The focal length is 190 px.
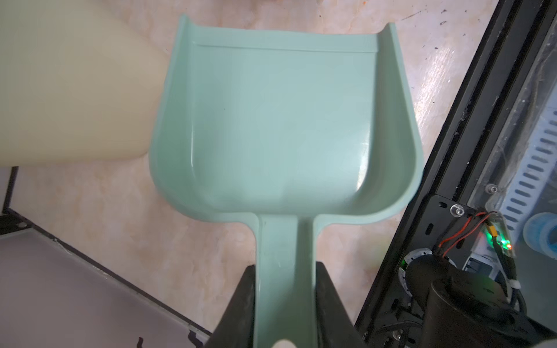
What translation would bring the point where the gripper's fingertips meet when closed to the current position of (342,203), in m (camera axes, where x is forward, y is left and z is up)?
(0.028, -0.040, 0.029)

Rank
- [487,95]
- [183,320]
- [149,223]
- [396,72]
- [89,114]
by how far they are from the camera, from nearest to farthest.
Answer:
1. [396,72]
2. [89,114]
3. [487,95]
4. [149,223]
5. [183,320]

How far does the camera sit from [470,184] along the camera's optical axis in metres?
0.262

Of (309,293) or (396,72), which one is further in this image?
(396,72)

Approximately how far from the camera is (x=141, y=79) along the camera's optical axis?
250mm

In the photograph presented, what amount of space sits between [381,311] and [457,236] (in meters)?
0.143

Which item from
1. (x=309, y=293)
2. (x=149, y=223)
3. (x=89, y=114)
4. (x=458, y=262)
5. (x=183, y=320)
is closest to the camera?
(x=309, y=293)

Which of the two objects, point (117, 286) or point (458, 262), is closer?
point (458, 262)

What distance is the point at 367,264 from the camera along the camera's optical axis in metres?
0.294

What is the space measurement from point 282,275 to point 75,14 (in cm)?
26.1

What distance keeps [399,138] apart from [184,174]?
12.7 centimetres

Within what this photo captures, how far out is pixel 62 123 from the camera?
0.193m

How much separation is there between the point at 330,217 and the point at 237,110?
8.8 centimetres

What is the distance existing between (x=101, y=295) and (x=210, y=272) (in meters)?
0.257

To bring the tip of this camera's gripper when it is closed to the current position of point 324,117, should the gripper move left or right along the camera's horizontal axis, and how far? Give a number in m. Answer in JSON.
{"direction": "right", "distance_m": 0.030}

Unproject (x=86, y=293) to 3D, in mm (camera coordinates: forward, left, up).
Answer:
(385, 385, -234)

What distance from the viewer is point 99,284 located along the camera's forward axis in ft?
1.322

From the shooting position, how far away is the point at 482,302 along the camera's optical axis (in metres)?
0.139

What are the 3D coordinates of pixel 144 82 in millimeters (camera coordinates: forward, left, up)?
(257, 181, 104)

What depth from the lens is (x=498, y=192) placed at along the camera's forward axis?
0.818 feet

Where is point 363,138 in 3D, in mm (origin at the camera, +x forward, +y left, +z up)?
(128, -54, 17)

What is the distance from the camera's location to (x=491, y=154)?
255 mm

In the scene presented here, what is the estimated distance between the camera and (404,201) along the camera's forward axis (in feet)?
0.300

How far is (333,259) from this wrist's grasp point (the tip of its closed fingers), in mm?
236

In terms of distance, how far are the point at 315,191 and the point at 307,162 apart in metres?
0.018

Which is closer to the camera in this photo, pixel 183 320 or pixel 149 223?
pixel 149 223

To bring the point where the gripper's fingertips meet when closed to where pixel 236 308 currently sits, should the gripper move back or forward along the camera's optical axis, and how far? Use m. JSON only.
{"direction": "back", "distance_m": 0.026}
